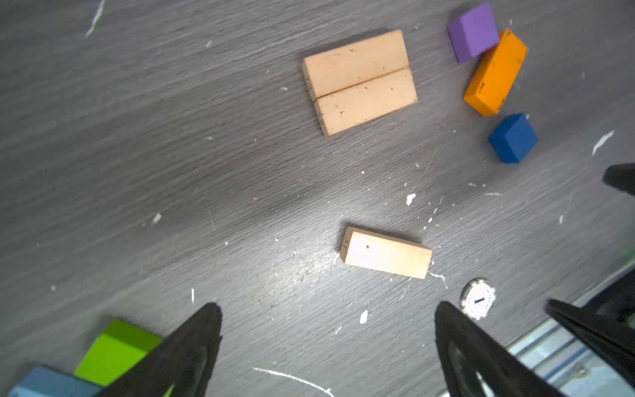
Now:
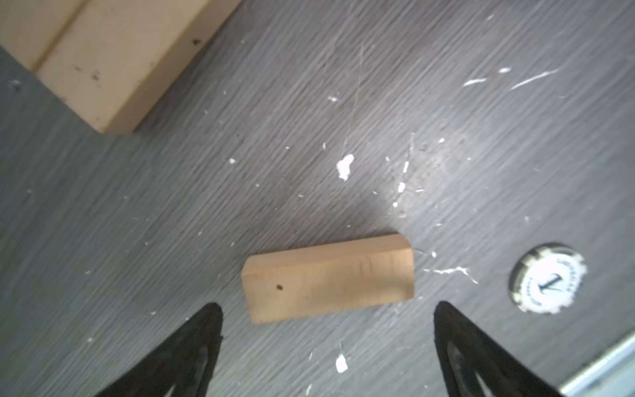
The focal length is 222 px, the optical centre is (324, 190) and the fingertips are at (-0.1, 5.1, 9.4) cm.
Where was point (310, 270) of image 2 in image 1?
[384, 243]
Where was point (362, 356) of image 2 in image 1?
[377, 315]
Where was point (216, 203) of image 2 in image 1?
[345, 190]
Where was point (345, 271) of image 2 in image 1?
[399, 251]
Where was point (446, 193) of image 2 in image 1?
[447, 231]
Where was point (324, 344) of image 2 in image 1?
[360, 299]
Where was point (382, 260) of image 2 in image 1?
[418, 252]
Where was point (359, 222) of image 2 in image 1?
[406, 230]
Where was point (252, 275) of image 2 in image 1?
[357, 234]
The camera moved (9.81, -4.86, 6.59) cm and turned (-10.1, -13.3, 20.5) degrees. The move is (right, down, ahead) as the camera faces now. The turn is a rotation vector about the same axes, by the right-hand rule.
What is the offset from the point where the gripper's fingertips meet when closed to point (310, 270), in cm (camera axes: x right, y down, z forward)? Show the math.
Match in image 1: (384, 243)
Lens distortion: small
With the camera's turn undone = (384, 243) rotated by (10.1, 13.3, -20.5) degrees = (451, 171)
Shift in x = 451 − 310 = 141 px
Pixels from centre = 451 − 324 = 127 px
Depth = (focal length × move right − pixels from centre × move ahead) / shift = (222 × 9.81 − 127 × 6.59) / 141 = (2177.82 − 836.93) / 141 = 1340.89 / 141 = 9.5 cm
Right of the camera ≈ -0.6 cm
Down from the camera ≈ 3.2 cm
From the fingertips = (right, down, depth) − fingertips = (-0.6, 3.2, 9.5) − (-0.1, 5.1, 9.4) = (-0.5, -1.9, 0.1) cm
Between the fingers? maybe
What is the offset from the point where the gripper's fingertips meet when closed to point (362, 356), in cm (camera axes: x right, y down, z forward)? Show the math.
Match in image 1: (377, 315)
Lens distortion: small
With the camera's turn undone = (377, 315) rotated by (10.1, 13.3, -20.5) degrees = (465, 243)
Shift in y = 243 − 356 = -113 px
Pixels from centre = 243 − 190 = 53 px
Depth = (focal length × move down − pixels from centre × move ahead) / shift = (222 × (-4.86) − 53 × 6.59) / (-113) = (-1078.92 − 349.27) / (-113) = -1428.19 / (-113) = 12.6 cm
Right of the camera ≈ 2.2 cm
Down from the camera ≈ 8.8 cm
From the fingertips = (right, down, depth) − fingertips = (2.2, 8.8, 12.6) − (-0.1, 5.1, 9.4) = (2.3, 3.7, 3.2) cm
Between the fingers? no
